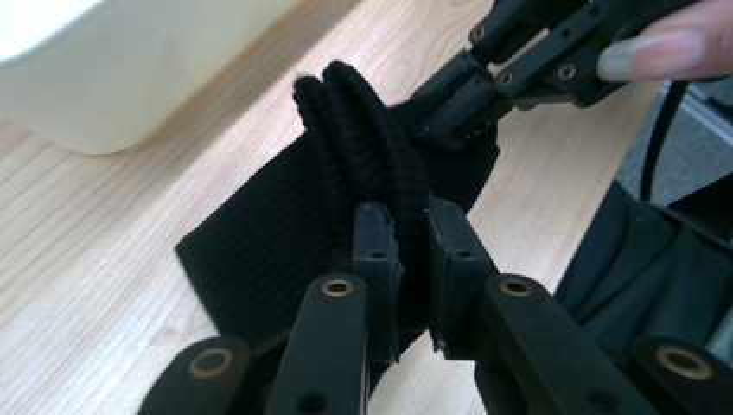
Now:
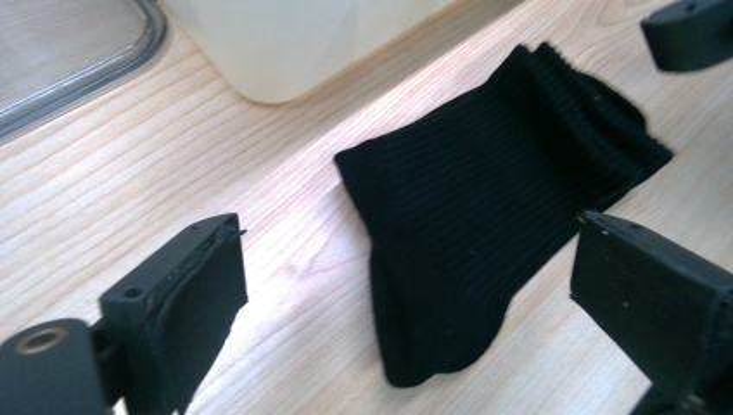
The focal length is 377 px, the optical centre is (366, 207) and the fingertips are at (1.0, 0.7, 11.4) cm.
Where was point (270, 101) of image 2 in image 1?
[107, 151]
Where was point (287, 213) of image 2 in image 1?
[155, 273]
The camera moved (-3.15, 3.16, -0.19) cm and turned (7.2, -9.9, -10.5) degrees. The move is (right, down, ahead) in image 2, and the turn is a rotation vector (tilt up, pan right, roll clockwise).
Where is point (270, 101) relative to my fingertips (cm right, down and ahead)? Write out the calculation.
Match in image 1: (107, 151)
Lens distortion: small
Without the rotation = (107, 151) rotated by (-7.2, 9.9, 10.5) degrees = (205, 166)
Shift in x = 205 − 270 = -65 px
Pixels from centre = 205 − 366 = -161 px
Depth = (focal length × move right − pixels from centre × move ahead) ÷ shift = (377 × (-3.15) − (-161) × (-0.19)) ÷ (-65) = (-1187.55 − 30.59) ÷ (-65) = -1218.14 ÷ (-65) = 18.7 cm
Right of the camera = (x − centre x) × depth ÷ focal length = (270 − 366) × 18.7 ÷ 377 = -4.8 cm
Down from the camera = (y − centre y) × depth ÷ focal length = (101 − 207) × 18.7 ÷ 377 = -5.3 cm
Offset = (right, down, depth) − fingertips = (-4.8, -5.3, 18.7) − (1.0, 0.7, 11.4) = (-5.8, -6.0, 7.3) cm
Between the fingers? no
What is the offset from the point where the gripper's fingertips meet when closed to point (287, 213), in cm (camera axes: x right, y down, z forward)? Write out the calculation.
Match in image 1: (155, 273)
Lens distortion: small
Without the rotation = (155, 273) rotated by (-7.2, 9.9, 10.5) degrees = (218, 284)
Shift in y = 284 − 213 = 71 px
Pixels from centre = 284 − 207 = 77 px
Depth = (focal length × move down − pixels from centre × move ahead) ÷ shift = (377 × 3.16 − 77 × (-0.19)) ÷ 71 = (1191.32 − (-14.63)) ÷ 71 = 1205.95 ÷ 71 = 17.0 cm
Right of the camera = (x − centre x) × depth ÷ focal length = (287 − 366) × 17.0 ÷ 377 = -3.6 cm
Down from the camera = (y − centre y) × depth ÷ focal length = (213 − 207) × 17.0 ÷ 377 = 0.3 cm
Offset = (right, down, depth) − fingertips = (-3.6, 0.3, 17.0) − (1.0, 0.7, 11.4) = (-4.6, -0.4, 5.6) cm
Between the fingers? no
